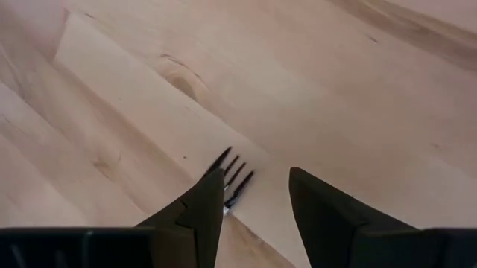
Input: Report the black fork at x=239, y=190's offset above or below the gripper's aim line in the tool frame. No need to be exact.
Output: Shift 1 in down.
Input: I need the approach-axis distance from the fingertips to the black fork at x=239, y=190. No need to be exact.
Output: About 1 in, forward only.
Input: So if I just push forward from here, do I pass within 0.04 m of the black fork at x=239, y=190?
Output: Yes.
